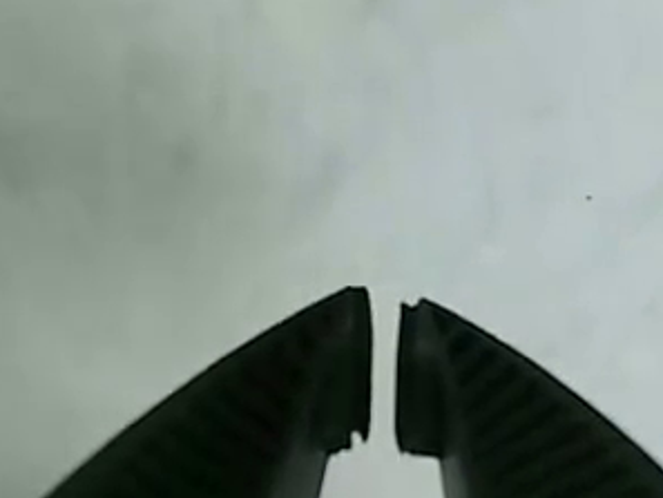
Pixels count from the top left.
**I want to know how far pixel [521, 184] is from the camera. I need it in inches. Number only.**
7.8

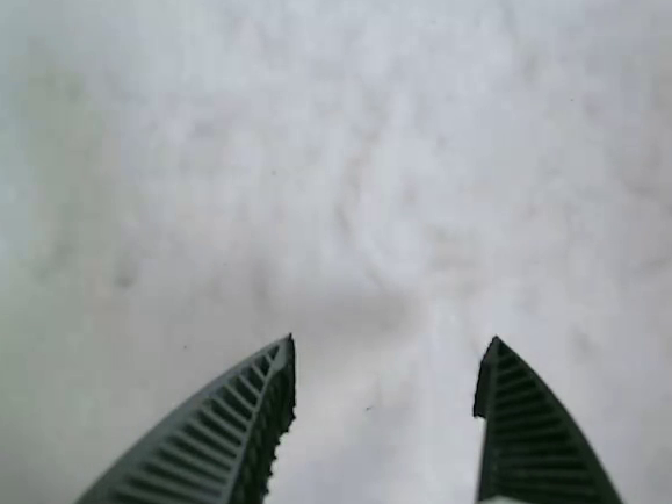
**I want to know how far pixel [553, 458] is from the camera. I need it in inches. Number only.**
3.7

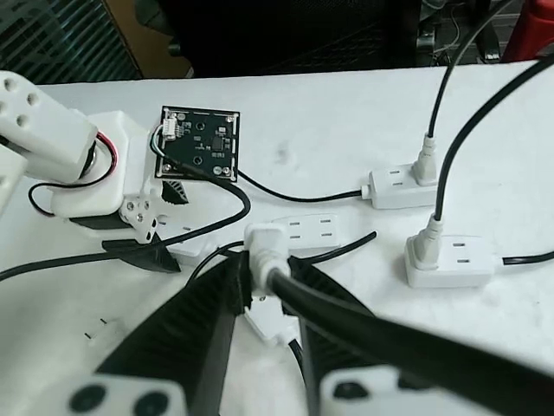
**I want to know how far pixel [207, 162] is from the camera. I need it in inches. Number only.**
9.2

